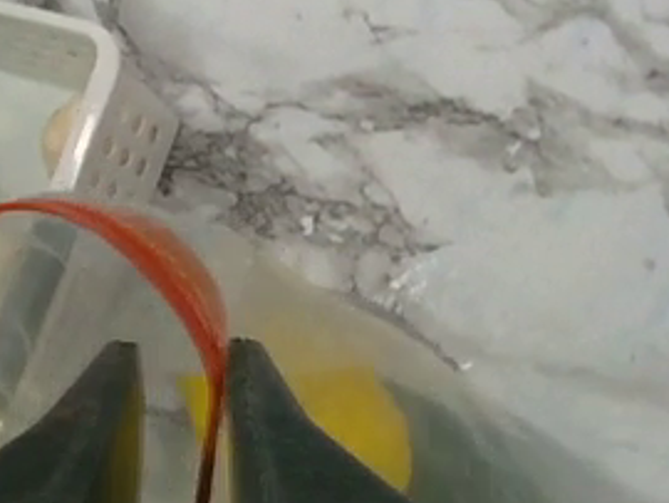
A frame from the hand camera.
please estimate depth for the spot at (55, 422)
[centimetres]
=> Roughly 10.5 centimeters.
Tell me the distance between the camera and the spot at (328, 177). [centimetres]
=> Roughly 40.5 centimeters.
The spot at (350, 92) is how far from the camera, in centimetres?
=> Roughly 41.0 centimeters.
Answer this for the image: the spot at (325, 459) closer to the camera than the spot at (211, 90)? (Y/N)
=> Y.
